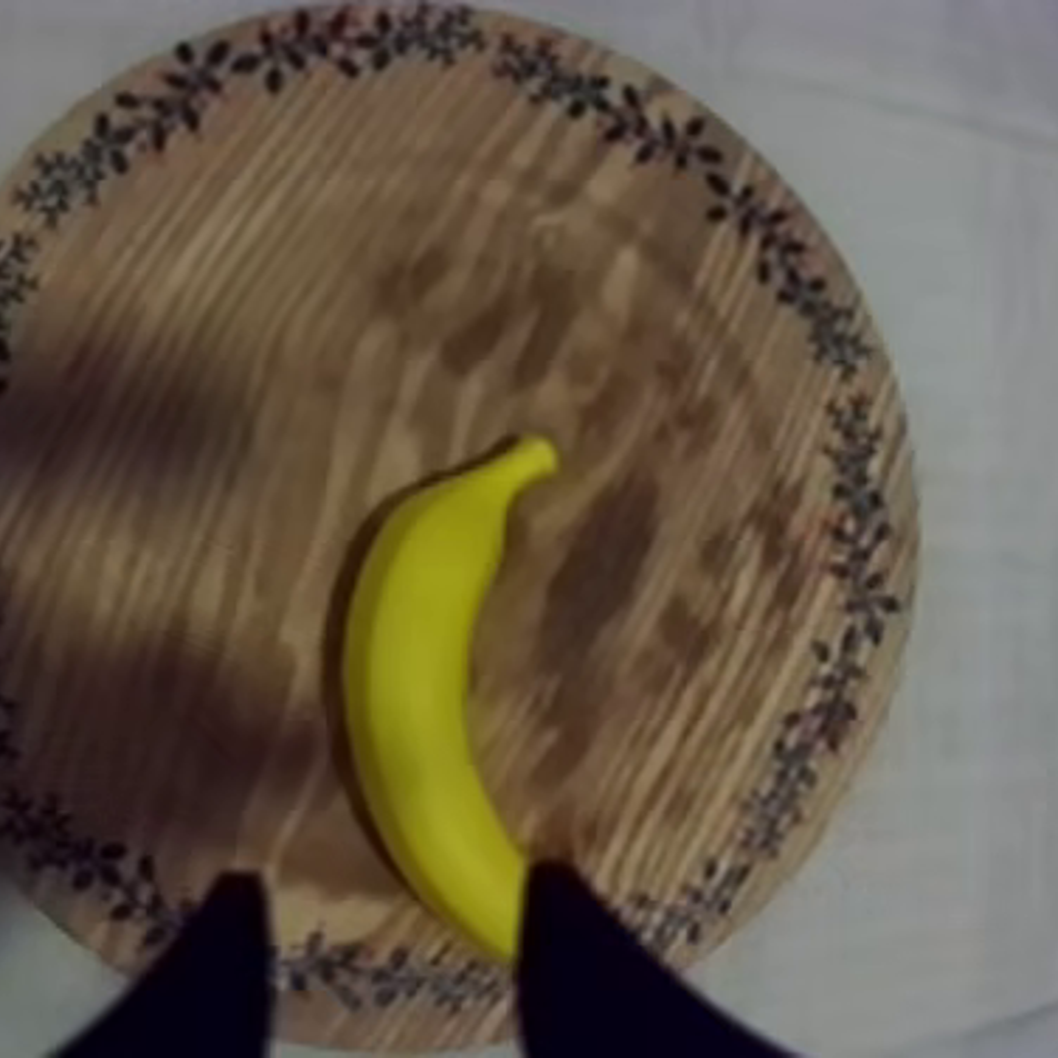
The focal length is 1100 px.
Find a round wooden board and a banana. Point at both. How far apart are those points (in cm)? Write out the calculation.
Round wooden board: at (386, 240), depth ≈ 31.8 cm
Banana: at (434, 561), depth ≈ 29.0 cm
Offset in the image plane ≈ 9.6 cm
Depth offset = 31.8 - 29.0 = 2.8 cm
Distance = √(offset in the image plane² + depth offset²) = √(9.6² + 2.8²) = 10.0 cm
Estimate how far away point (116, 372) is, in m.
0.307
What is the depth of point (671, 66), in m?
0.332
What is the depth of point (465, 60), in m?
0.315
